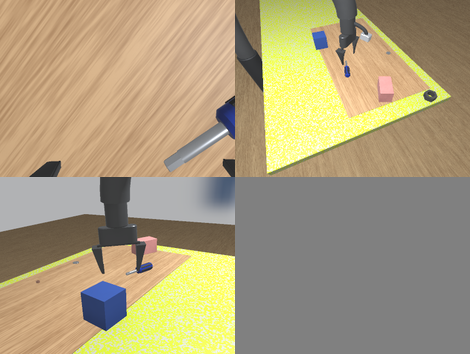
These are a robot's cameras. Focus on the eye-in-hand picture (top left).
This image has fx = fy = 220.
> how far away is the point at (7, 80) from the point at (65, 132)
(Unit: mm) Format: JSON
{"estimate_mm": 46}
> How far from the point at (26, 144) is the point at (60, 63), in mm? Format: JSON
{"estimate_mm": 56}
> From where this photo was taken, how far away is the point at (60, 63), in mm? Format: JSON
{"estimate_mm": 127}
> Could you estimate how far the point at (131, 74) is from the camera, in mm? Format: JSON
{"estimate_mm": 129}
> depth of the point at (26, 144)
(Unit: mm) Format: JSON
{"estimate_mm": 139}
